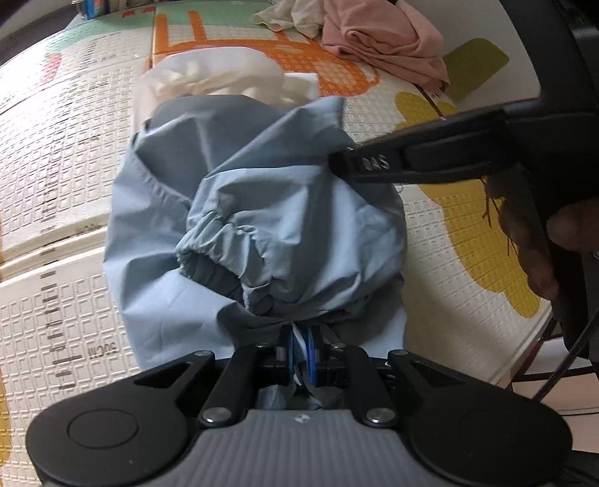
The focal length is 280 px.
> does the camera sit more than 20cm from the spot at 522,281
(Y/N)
Y
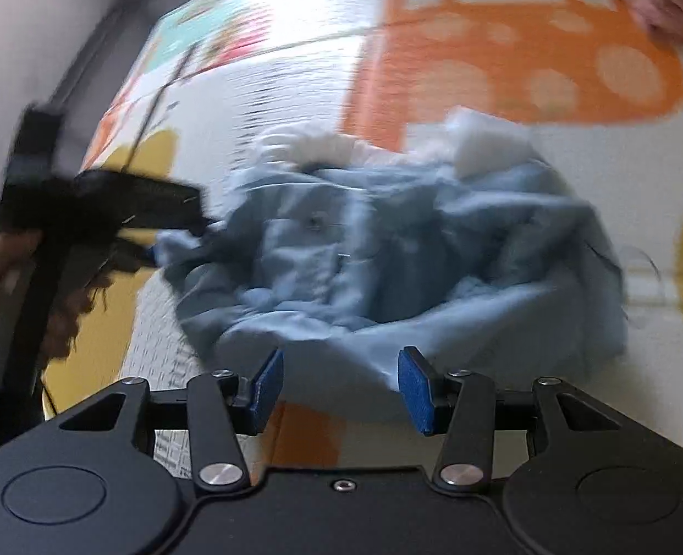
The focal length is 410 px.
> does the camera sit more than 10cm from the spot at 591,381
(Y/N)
Y
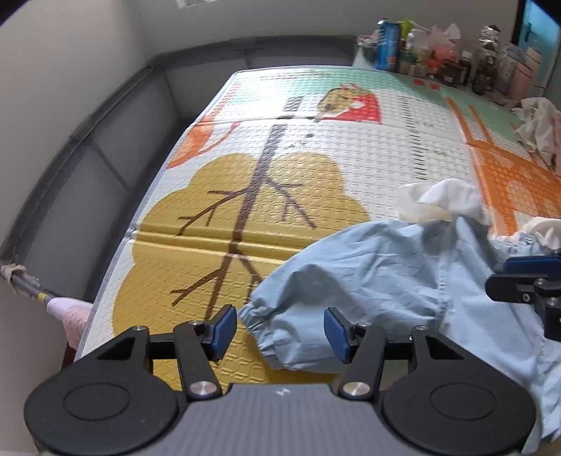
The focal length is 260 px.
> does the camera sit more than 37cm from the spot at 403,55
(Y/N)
Y
